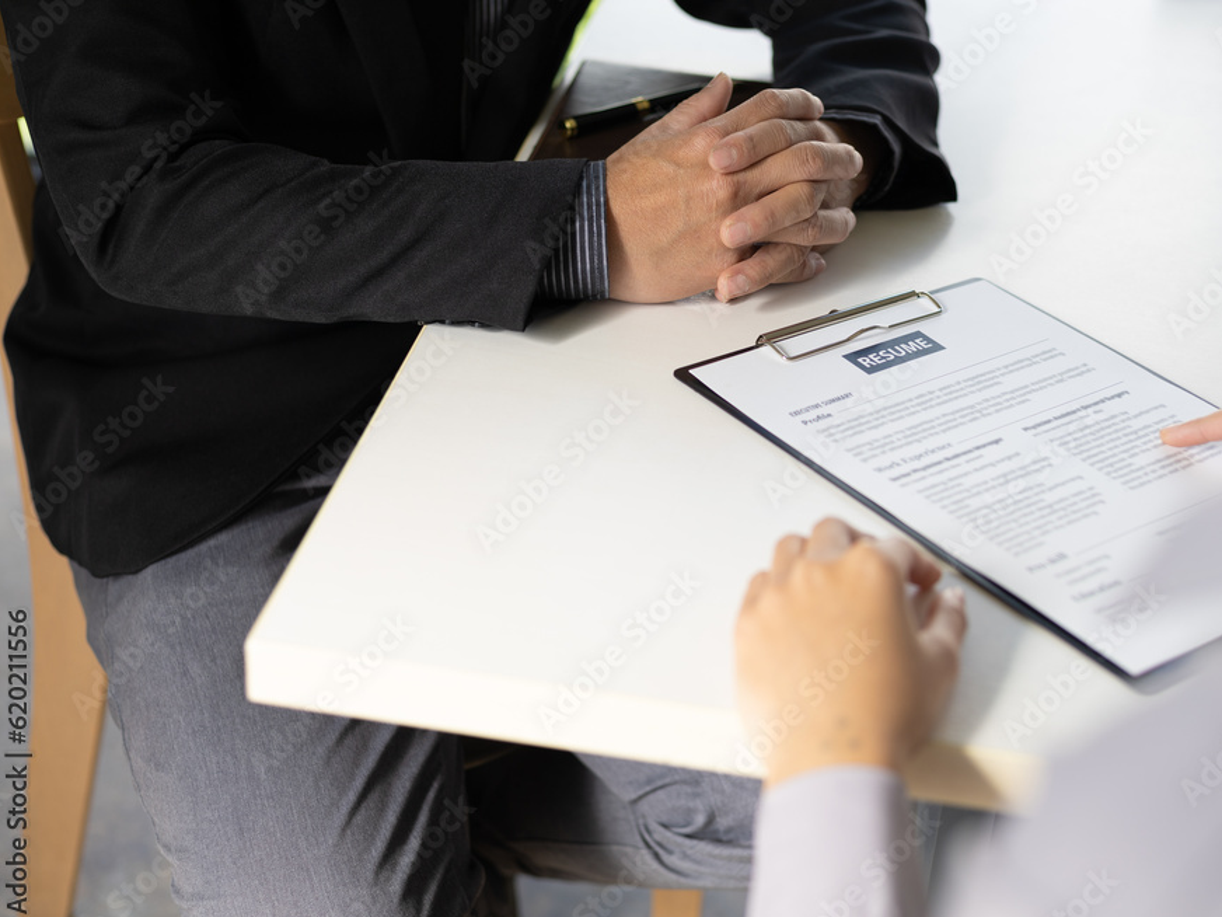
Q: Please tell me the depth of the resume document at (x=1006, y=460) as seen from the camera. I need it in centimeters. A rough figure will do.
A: 86
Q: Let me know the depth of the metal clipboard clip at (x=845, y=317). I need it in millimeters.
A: 986
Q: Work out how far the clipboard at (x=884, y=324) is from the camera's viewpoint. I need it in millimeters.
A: 975
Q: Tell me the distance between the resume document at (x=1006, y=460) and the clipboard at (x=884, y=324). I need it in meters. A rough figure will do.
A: 0.15
